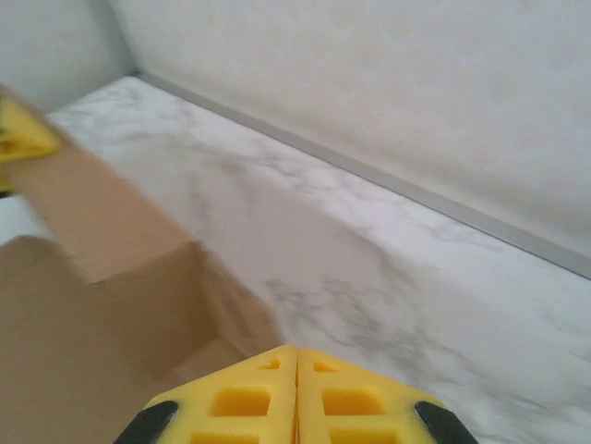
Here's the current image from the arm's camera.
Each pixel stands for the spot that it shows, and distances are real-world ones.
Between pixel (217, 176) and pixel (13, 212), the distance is 26.3 centimetres.
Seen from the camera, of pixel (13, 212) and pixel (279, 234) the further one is pixel (13, 212).
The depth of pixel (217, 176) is 45.4 centimetres.
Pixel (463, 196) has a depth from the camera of 38.7 centimetres.
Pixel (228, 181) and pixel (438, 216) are 24.3 centimetres apart.
